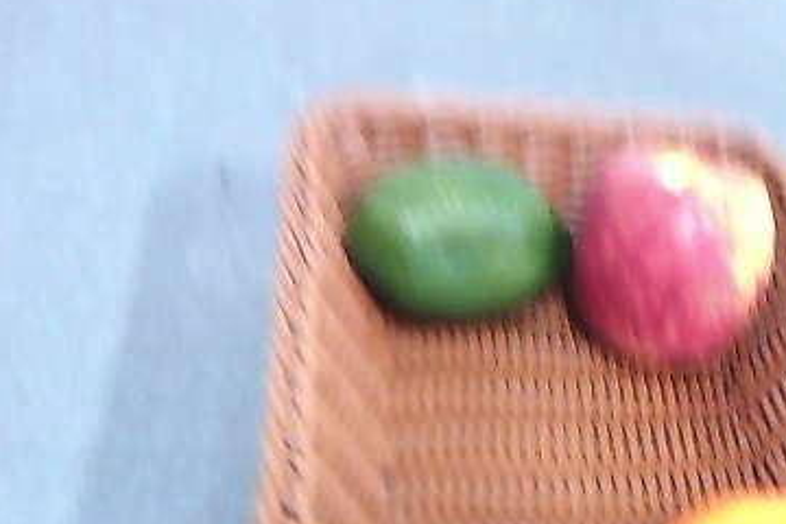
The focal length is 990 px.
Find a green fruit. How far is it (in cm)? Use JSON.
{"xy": [453, 236], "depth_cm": 34.3}
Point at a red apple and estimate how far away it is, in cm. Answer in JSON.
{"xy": [677, 230], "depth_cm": 33.2}
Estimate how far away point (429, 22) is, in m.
0.594
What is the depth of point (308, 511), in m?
0.243
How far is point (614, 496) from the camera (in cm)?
33.3
